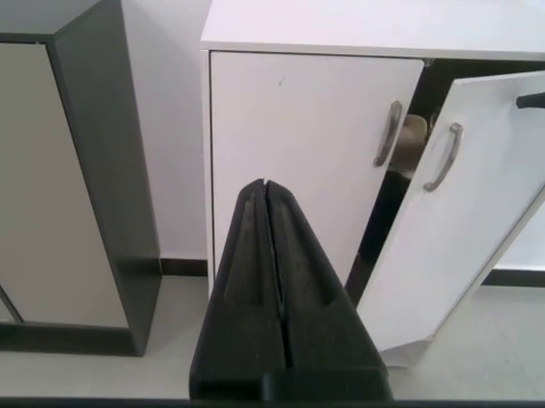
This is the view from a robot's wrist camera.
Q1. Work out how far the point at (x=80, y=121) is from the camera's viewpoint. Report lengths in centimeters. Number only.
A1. 45.9

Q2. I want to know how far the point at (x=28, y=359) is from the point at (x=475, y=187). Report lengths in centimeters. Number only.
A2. 95.7

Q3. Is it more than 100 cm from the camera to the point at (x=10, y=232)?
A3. no

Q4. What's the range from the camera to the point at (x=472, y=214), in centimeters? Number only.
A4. 56.6

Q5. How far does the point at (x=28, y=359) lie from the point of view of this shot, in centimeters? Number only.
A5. 81.7

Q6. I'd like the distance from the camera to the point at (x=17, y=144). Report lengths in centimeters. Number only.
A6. 46.1

